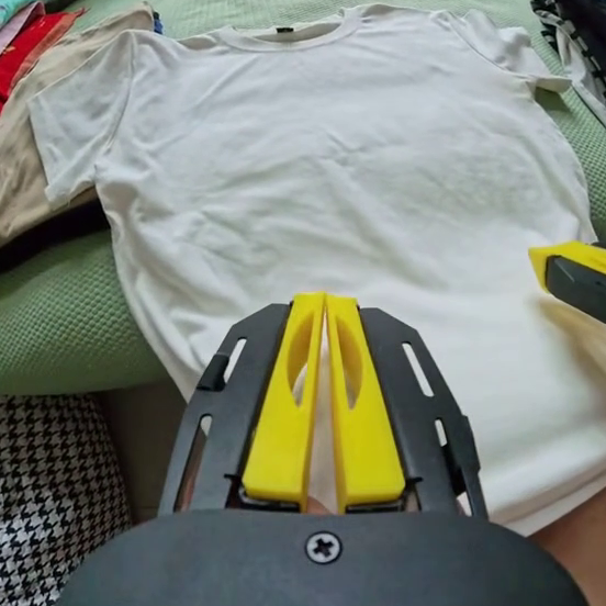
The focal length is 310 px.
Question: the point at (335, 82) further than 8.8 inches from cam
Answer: Yes

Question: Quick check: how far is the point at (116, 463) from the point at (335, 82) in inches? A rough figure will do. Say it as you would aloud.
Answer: Thirty-three inches

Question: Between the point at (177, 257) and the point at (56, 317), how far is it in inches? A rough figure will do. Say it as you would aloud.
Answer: Six inches

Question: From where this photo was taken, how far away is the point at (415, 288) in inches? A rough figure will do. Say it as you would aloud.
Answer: Nine inches

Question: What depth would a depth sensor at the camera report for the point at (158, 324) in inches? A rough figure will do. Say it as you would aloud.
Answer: Ten inches

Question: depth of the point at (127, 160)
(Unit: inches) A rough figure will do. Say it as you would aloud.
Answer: Ten inches

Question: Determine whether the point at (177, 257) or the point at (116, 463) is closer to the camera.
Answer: The point at (177, 257)

